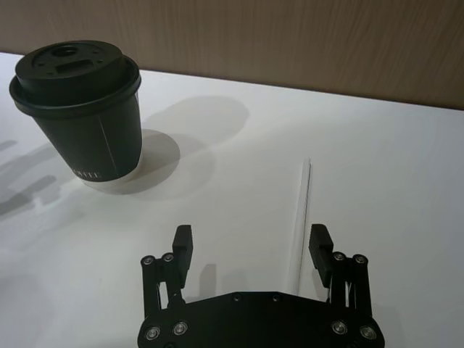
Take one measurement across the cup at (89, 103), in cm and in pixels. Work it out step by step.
Physical size ≈ 8.8 cm
Edge pixels: (49, 139), (135, 64)
Size in pixels = sqrt((135 - 49)^2 + (139 - 64)^2) = 114 px
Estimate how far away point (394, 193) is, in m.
0.273
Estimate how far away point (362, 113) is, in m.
0.370
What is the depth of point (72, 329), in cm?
17.9
